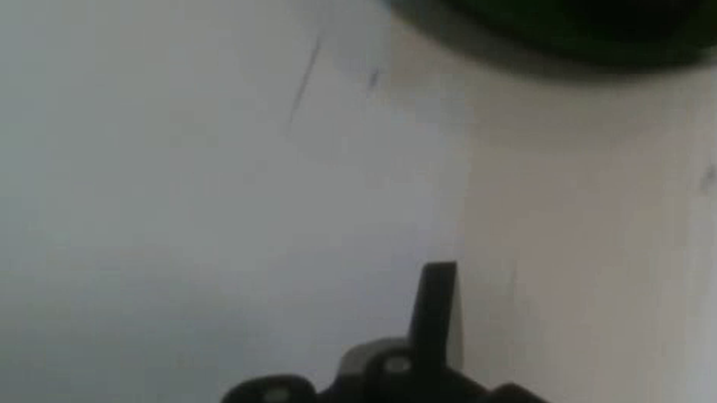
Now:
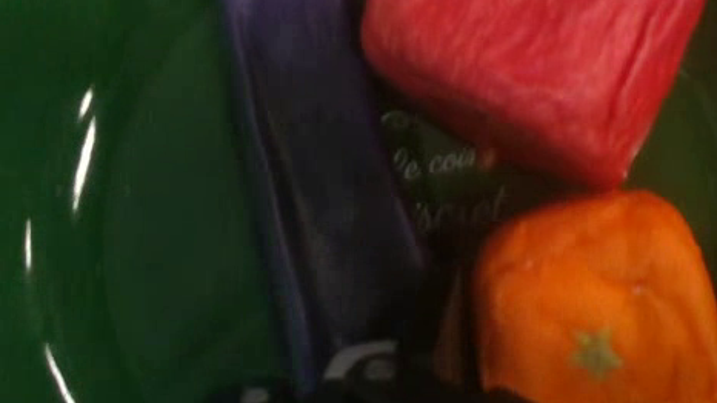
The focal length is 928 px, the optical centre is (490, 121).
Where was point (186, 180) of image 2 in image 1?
out of view
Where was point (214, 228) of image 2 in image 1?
out of view
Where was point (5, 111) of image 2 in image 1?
out of view
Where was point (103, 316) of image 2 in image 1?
out of view
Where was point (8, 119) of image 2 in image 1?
out of view
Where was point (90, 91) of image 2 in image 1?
out of view
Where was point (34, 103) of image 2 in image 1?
out of view
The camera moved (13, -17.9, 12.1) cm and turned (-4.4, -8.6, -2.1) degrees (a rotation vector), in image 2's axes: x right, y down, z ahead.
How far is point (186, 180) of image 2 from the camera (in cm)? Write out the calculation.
Same point in image 1: out of view, so can't triangulate
Estimated depth ≈ 23.8 cm
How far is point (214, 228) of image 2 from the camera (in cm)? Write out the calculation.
Same point in image 1: out of view, so can't triangulate
Estimated depth ≈ 23.6 cm
